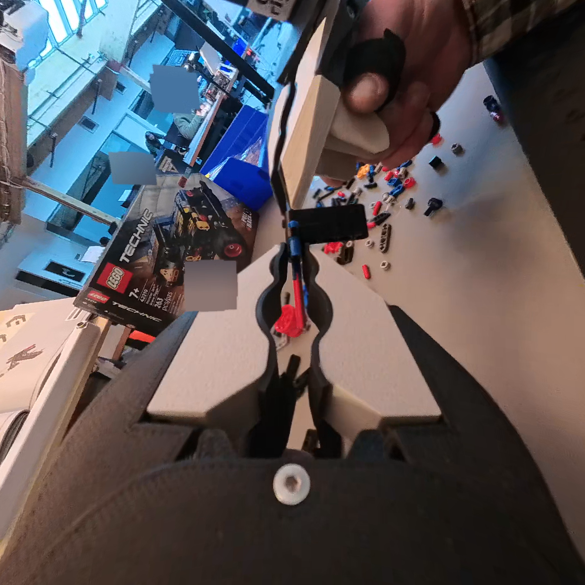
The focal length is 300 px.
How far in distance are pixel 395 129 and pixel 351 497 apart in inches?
8.20

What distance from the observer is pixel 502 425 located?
0.063 m

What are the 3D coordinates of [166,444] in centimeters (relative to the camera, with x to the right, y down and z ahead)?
(-2.5, 2.9, 6.0)

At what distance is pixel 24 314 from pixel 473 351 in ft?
1.740

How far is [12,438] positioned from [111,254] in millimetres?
196

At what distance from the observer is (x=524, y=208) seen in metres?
0.184

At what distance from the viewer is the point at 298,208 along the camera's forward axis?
14.8 cm

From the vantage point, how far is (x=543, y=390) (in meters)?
0.146

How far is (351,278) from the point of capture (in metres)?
0.107

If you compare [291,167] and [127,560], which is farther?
[291,167]

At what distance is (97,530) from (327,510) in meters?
0.035

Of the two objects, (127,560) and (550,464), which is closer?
(127,560)

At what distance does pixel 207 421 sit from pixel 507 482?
0.057 meters

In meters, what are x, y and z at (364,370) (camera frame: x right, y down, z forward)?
(0.018, 0.019, 0.074)

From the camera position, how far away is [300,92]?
0.151m

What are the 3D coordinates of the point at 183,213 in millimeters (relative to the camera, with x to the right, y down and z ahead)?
(-161, -120, 437)

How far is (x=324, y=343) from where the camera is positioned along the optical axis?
82 millimetres

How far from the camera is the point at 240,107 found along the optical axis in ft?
9.396

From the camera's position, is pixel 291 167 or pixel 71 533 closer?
pixel 71 533

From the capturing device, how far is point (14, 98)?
158.59 inches
